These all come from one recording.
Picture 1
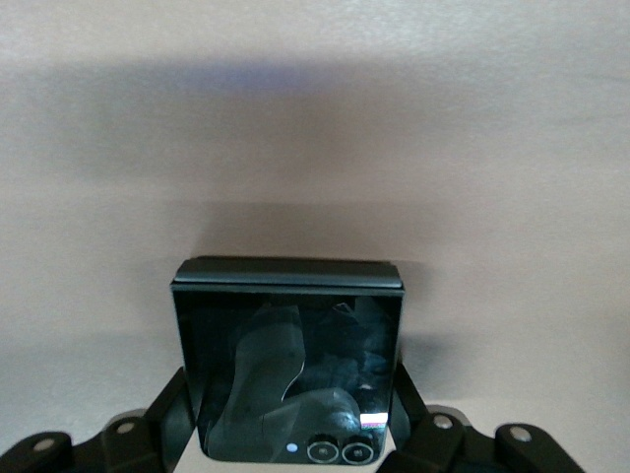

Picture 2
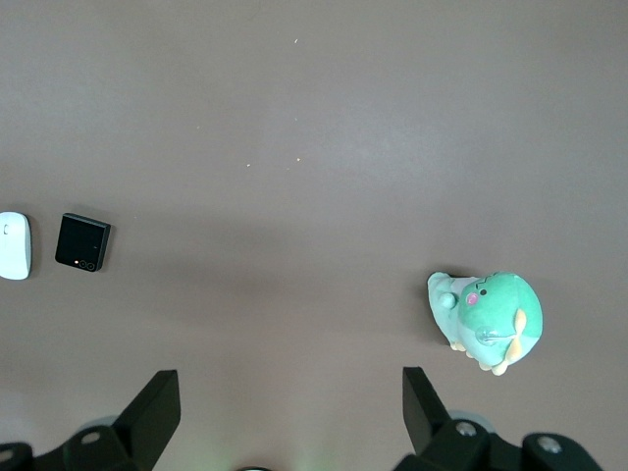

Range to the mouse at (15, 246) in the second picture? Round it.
61 centimetres
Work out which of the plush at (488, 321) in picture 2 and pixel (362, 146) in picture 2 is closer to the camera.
The plush at (488, 321) in picture 2
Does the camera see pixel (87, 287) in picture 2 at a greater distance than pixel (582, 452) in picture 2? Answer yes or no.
Yes
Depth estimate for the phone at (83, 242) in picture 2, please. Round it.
62 centimetres
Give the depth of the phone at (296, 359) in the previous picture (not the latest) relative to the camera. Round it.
12 centimetres
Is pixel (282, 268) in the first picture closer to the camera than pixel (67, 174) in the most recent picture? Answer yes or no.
Yes
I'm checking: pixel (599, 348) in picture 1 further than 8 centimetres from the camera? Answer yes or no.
Yes
